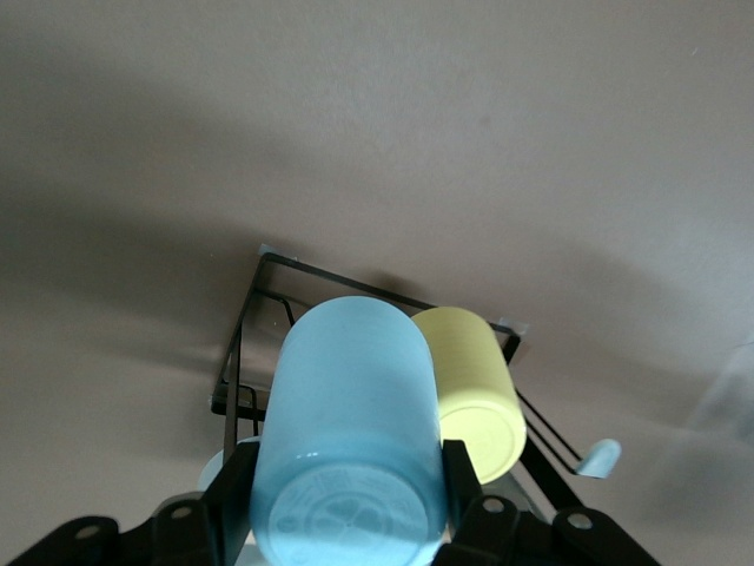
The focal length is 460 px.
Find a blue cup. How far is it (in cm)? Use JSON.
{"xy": [349, 488], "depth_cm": 11.7}
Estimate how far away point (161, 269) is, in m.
0.309
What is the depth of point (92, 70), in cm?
25.6
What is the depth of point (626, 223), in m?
0.398
